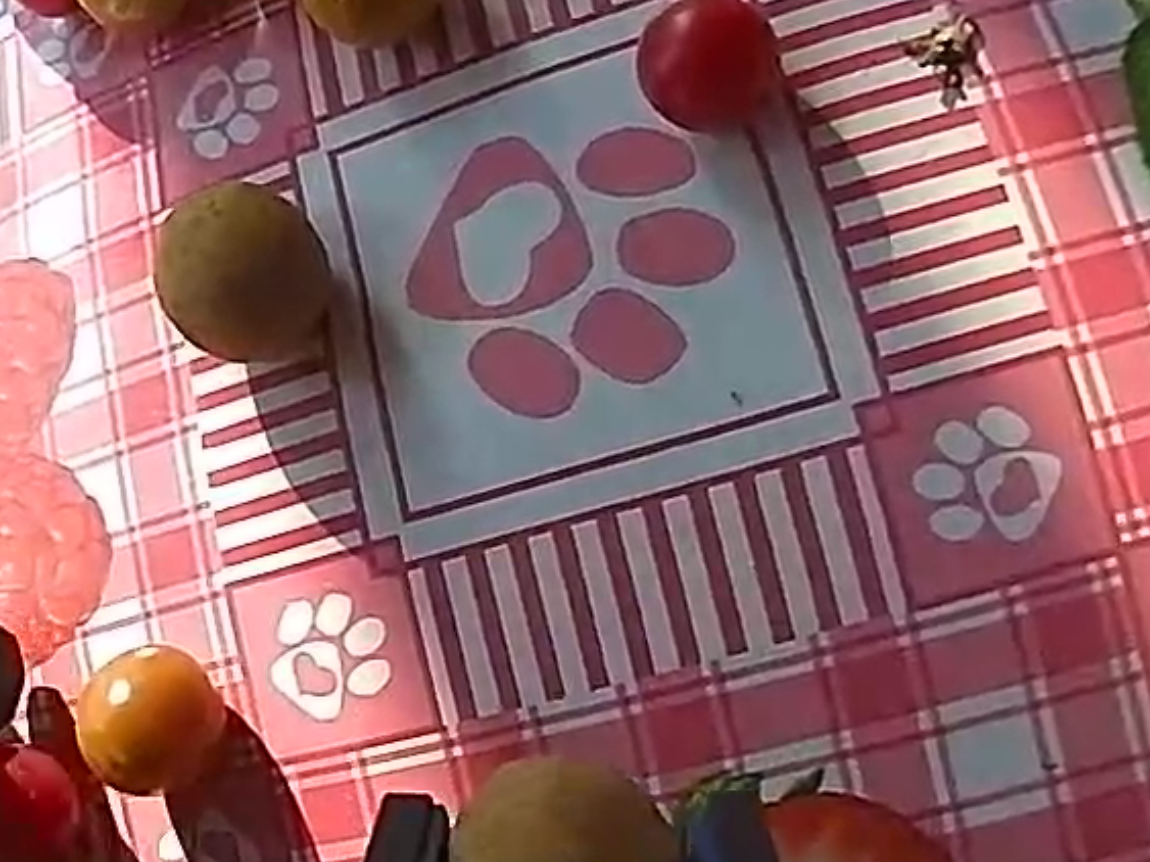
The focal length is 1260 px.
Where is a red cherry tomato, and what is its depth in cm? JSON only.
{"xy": [711, 68], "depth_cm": 15.9}
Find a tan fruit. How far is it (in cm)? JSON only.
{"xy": [235, 262], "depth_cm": 16.8}
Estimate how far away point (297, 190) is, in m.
0.19
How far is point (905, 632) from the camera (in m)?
0.16
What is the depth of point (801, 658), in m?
0.16
